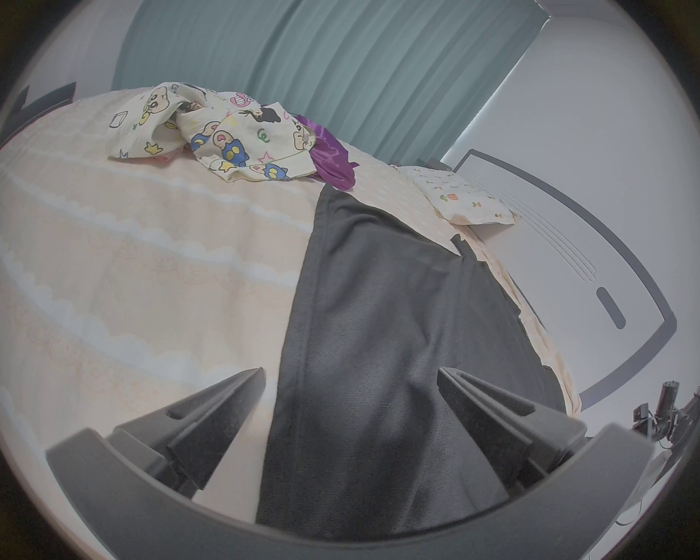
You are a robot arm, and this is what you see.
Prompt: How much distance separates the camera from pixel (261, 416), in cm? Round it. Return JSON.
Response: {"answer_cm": 7}

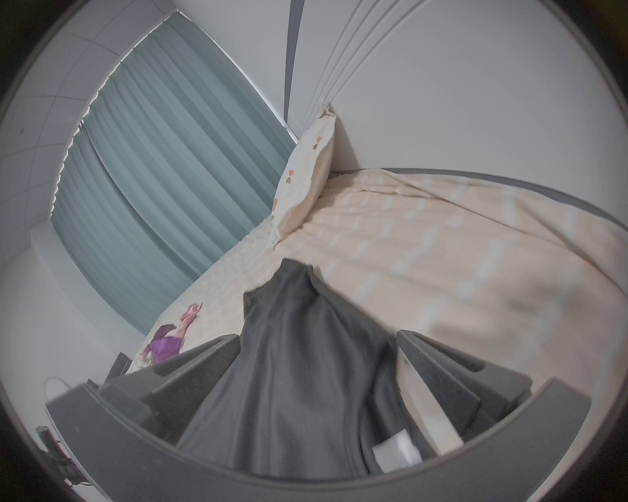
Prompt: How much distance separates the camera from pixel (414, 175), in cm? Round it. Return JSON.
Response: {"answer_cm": 28}

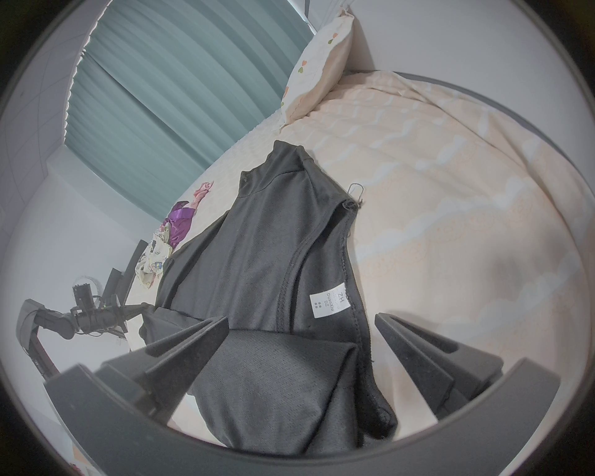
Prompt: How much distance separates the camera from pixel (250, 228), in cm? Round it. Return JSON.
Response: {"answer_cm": 22}

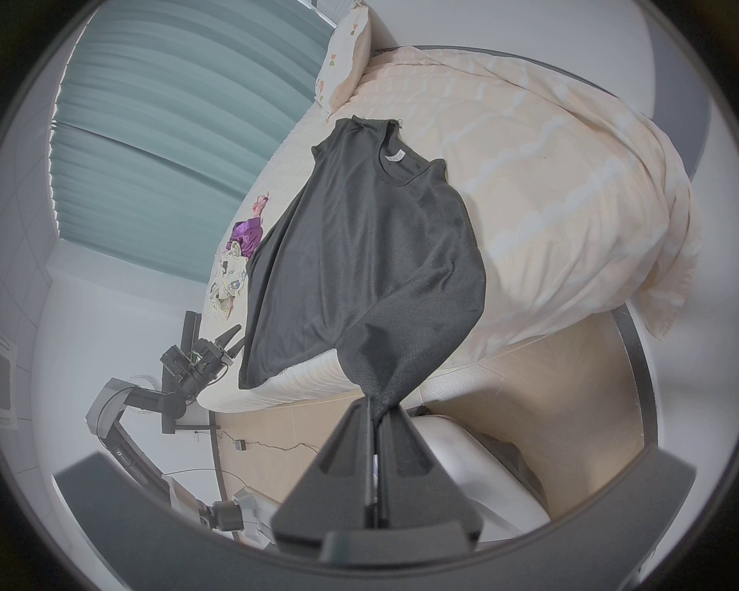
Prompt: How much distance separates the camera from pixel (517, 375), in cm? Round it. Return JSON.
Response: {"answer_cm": 43}

